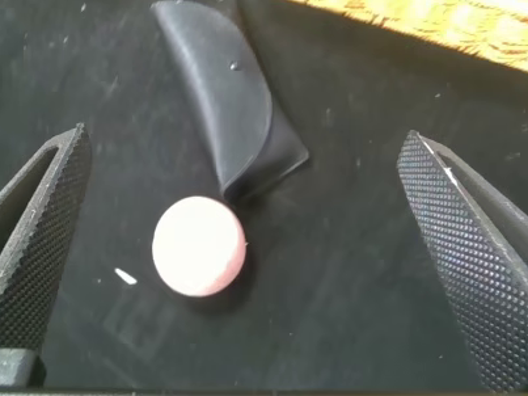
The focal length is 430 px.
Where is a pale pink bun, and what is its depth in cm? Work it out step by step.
Position in the image: (199, 237)
Edge pixels: (199, 197), (199, 295)
Span in the image = 295 - 197 = 98 px
True span ≈ 6.7 cm
Distance from the camera = focal length · true span / span in the image = 430 · 6.7 / 98 = 29.4 cm
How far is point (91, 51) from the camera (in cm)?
41.0
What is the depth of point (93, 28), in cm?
41.6
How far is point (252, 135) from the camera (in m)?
0.31
